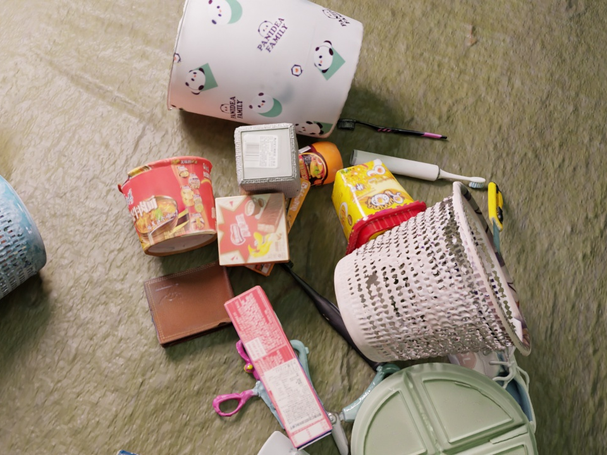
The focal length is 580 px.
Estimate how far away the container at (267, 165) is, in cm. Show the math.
Opposite edges: (286, 122), (286, 198)
Physical size ≈ 10.3 cm
Size in the image = 198 − 122 = 76 px
Depth = focal length × physical size / size in the image = 580 × 10.3 / 76 = 78.6 cm
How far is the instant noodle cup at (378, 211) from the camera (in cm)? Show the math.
Opposite edges: (345, 253), (426, 206)
Physical size ≈ 13.9 cm
Size in the image = √((426 − 345)² + (253 − 206)²) = 94 px
Depth = focal length × physical size / size in the image = 580 × 13.9 / 94 = 85.8 cm
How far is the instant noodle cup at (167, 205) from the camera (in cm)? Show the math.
Opposite edges: (167, 158), (167, 255)
Physical size ≈ 13.8 cm
Size in the image = 255 − 158 = 97 px
Depth = focal length × physical size / size in the image = 580 × 13.8 / 97 = 82.5 cm
